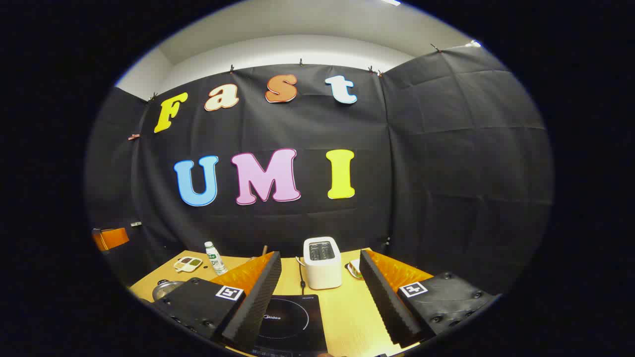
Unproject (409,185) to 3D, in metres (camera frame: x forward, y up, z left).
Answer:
(0.860, -0.016, -0.557)

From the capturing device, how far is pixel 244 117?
829 mm

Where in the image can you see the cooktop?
(289, 320)

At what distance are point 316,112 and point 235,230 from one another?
3.166 feet

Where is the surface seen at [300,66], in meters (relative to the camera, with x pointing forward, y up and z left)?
(0.918, 1.036, 0.143)

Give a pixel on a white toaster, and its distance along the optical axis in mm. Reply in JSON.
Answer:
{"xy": [323, 263], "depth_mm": 452}

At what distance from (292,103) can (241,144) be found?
435 millimetres

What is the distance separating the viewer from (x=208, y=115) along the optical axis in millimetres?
761

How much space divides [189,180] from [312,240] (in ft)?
2.733

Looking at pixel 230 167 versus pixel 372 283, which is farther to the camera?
pixel 230 167

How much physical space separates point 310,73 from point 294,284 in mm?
1464

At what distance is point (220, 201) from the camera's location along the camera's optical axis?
808mm

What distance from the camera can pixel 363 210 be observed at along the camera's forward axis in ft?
3.128

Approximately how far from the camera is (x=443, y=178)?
0.651 m

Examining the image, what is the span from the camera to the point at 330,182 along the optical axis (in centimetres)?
91.9

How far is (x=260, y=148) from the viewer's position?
2.799 feet

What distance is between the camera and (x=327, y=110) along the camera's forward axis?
0.928m

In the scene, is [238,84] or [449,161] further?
[238,84]

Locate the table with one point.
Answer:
[347, 312]

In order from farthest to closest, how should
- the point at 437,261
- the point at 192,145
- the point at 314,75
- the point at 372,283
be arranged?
the point at 314,75
the point at 192,145
the point at 437,261
the point at 372,283

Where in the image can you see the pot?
(165, 288)
